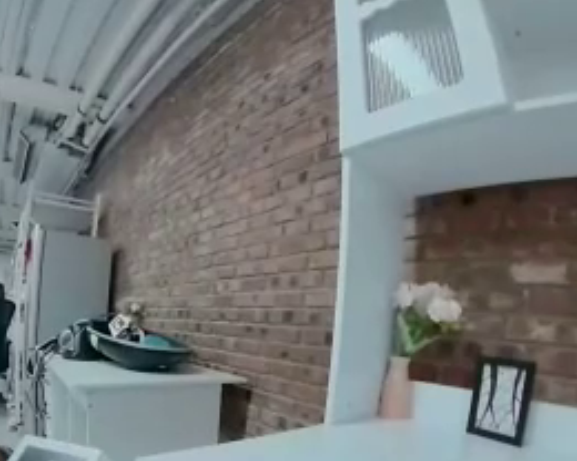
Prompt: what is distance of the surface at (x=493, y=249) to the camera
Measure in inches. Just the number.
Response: 30.2

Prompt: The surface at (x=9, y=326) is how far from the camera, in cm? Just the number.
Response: 236.9

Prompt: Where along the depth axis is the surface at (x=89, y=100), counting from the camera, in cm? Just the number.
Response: 242.0

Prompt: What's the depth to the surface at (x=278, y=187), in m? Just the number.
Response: 1.348

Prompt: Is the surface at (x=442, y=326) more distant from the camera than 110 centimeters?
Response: Nope.

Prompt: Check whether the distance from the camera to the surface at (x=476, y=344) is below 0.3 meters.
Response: Nope.

